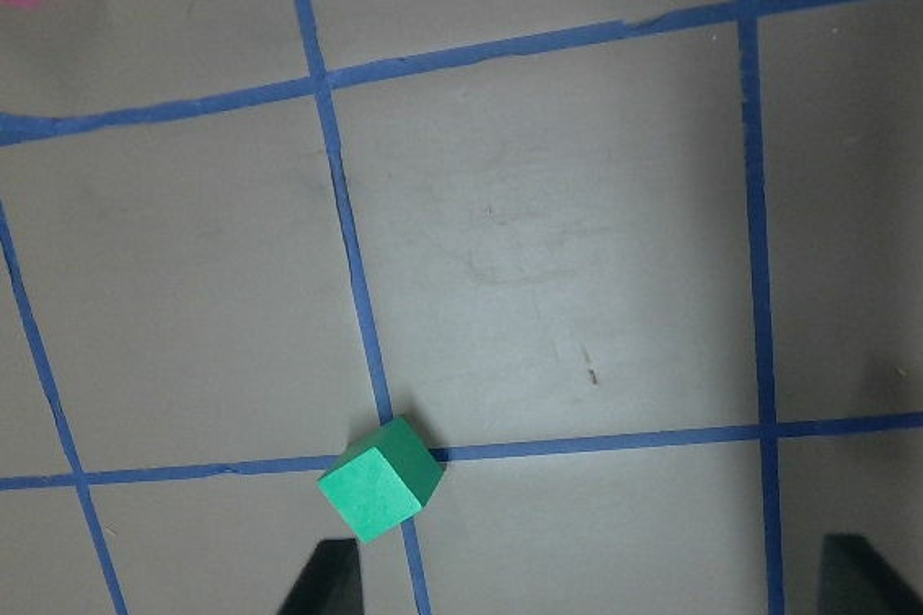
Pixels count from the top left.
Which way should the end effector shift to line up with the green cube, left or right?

Left.

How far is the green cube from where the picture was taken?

18 inches.

